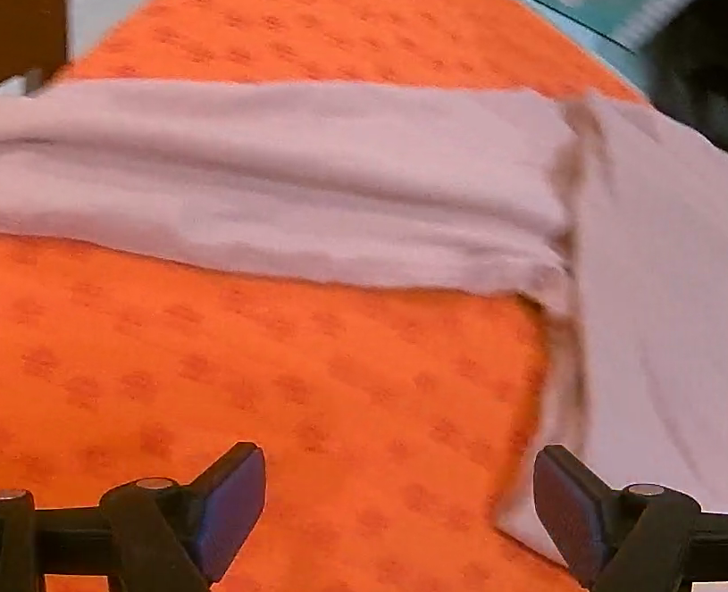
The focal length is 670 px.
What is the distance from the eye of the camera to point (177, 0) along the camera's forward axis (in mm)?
276

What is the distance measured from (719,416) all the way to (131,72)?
1.053 ft

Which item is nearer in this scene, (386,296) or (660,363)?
(386,296)

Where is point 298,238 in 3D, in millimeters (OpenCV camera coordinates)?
(-24, -21, 243)

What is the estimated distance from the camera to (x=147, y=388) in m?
0.21

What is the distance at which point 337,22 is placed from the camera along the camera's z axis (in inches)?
12.26

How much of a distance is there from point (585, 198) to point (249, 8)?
0.19m

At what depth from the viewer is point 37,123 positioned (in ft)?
0.69

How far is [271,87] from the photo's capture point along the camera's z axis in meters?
0.26

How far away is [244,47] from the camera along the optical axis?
0.28 metres

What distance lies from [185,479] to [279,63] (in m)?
0.18

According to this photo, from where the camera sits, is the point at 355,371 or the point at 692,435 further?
the point at 692,435

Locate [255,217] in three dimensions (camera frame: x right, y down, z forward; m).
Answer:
(-0.039, -0.028, 0.239)

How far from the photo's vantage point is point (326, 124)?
0.27m

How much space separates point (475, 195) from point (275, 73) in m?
0.10

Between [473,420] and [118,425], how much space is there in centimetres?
13.2

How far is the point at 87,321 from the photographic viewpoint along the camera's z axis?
0.21 metres

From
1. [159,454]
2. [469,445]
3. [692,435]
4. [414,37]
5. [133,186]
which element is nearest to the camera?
[159,454]

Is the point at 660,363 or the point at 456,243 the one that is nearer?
the point at 456,243

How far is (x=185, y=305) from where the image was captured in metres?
0.22

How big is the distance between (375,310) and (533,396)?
0.251 feet

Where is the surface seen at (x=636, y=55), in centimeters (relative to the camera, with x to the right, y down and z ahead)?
(19.5, -17.4, 43.3)

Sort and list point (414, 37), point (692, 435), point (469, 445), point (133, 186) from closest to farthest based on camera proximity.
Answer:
point (133, 186) → point (469, 445) → point (692, 435) → point (414, 37)
